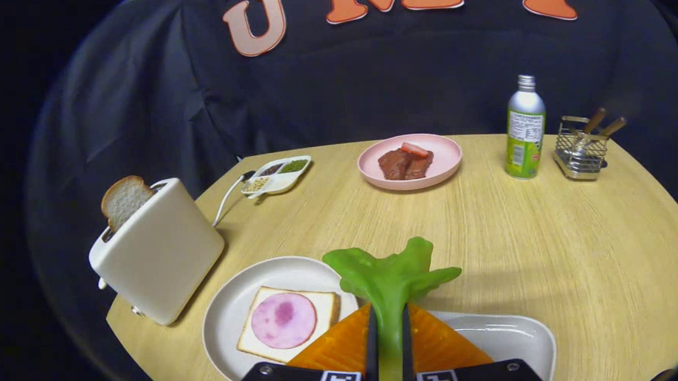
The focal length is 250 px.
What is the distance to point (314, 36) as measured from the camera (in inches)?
24.28

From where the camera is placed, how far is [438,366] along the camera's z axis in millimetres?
67

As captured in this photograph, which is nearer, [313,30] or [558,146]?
[558,146]

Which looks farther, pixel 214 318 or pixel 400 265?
pixel 214 318

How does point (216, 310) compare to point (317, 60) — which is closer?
point (216, 310)

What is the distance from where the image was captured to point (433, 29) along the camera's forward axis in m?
0.47

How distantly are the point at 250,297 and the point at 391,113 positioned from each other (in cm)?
62.7

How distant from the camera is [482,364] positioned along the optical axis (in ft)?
0.18

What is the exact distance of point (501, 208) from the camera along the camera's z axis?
0.984 feet

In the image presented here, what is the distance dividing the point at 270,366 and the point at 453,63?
686 mm

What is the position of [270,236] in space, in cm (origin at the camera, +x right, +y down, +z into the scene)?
(-12.3, 8.9, 42.5)

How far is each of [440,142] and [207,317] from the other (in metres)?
0.55

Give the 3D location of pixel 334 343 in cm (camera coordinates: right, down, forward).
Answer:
(-0.6, 7.8, 9.3)

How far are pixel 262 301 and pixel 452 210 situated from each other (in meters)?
0.29

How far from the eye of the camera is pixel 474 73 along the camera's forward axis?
49.4 centimetres

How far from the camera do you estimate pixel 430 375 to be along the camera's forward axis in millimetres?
58

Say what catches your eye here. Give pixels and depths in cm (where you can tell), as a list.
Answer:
- toaster (158, 251)
- bread (286, 324): 22.3 cm
- small dish (277, 174): 60.3 cm
- leafy greens (391, 278): 15.2 cm
- white plate (230, 301): 28.4 cm
- wire holder (581, 148)

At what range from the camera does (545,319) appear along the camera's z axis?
0.486ft
